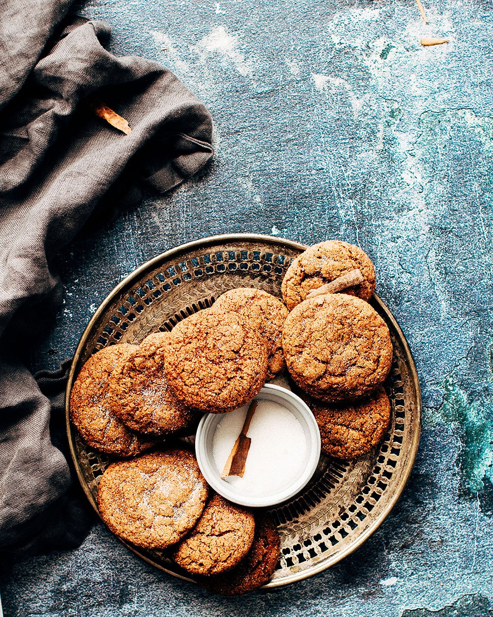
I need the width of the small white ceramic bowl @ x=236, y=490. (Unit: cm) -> 9.1 cm or so.
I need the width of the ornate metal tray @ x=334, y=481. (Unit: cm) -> 27.3 cm or so.
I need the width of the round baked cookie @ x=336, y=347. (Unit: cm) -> 8.3 cm or so.
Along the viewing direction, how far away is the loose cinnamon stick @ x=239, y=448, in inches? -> Looks like 22.5 in.
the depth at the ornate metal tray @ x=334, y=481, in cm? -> The depth is 59.8 cm.
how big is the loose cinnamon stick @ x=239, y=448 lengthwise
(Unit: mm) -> Around 58 mm long.
